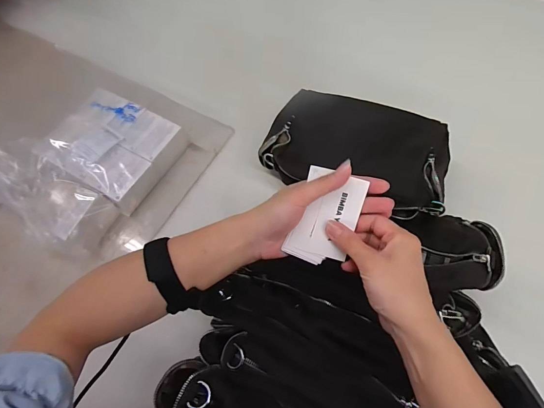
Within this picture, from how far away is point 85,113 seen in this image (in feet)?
1.972

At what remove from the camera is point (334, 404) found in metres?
0.372

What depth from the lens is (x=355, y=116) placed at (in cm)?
57.5

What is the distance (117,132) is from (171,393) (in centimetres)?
42.9

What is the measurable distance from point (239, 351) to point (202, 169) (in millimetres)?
361

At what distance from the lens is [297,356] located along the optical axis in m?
0.388

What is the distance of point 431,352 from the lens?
0.274 m

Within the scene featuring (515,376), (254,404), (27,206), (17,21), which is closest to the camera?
(515,376)

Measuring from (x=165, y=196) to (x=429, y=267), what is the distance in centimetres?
44.6

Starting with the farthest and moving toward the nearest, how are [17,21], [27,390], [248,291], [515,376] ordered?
[17,21]
[248,291]
[515,376]
[27,390]

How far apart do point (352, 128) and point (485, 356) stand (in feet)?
1.219

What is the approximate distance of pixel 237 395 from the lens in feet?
1.217

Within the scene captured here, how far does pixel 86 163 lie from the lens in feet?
1.868

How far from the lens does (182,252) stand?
1.076 ft

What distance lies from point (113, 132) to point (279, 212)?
0.410 m

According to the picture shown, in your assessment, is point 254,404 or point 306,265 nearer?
point 254,404

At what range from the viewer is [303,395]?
1.231 ft

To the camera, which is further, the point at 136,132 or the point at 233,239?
the point at 136,132

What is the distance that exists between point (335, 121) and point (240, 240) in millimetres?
327

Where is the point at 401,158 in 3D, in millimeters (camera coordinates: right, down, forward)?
(220, -77, 576)

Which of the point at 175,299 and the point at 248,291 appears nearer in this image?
the point at 175,299

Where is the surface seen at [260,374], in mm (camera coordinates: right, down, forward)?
(-13, 191, 380)

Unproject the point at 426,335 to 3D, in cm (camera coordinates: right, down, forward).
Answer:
(12.7, 10.8, 27.9)
